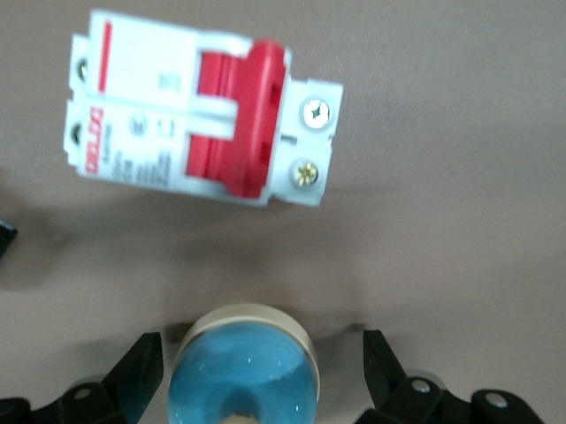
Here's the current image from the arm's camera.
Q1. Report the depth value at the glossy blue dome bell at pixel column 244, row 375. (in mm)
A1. 118

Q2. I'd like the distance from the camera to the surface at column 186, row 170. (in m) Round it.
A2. 0.08

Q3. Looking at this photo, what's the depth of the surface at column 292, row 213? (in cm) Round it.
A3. 14

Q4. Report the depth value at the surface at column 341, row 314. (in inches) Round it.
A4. 6

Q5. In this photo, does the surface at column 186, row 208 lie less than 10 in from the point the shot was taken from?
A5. yes

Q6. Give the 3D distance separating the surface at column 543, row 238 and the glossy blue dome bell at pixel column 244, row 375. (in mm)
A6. 139

